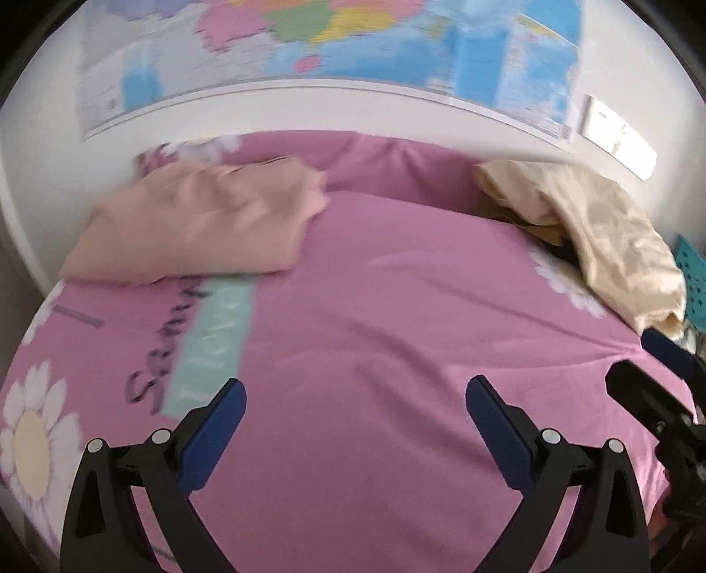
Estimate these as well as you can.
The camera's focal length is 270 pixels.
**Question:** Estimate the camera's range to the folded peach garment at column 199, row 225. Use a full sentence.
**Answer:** The depth at the folded peach garment at column 199, row 225 is 8.1 in.

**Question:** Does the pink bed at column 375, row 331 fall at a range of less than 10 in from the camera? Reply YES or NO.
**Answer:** YES

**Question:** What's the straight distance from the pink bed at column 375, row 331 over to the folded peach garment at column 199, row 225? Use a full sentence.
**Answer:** The segment joining the pink bed at column 375, row 331 and the folded peach garment at column 199, row 225 has a length of 7.0 in.

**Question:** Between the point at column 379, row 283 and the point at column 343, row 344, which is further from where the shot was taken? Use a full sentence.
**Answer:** Of the pair the point at column 343, row 344 and the point at column 379, row 283, the one farther out is the point at column 379, row 283.

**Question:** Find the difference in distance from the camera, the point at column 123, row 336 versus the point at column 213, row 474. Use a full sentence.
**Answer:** With the point at column 213, row 474 set to zero depth, the point at column 123, row 336 sits at 1.9 in.

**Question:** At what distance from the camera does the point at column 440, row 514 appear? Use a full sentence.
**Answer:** The point at column 440, row 514 lies at roughly 4.4 in from the camera.

